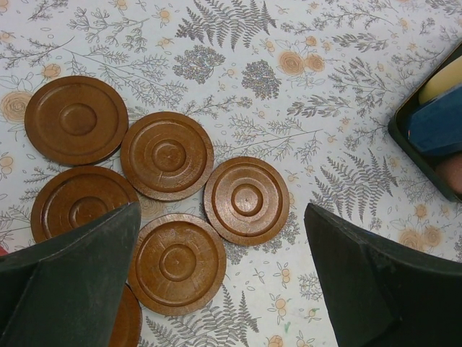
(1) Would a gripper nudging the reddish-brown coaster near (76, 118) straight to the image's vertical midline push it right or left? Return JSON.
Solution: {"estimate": "right"}
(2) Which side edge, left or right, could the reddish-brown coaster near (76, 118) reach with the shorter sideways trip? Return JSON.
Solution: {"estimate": "left"}
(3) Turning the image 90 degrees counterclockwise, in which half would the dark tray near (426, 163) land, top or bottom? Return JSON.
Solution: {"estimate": "top"}
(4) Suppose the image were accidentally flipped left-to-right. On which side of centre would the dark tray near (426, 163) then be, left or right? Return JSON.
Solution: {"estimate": "left"}
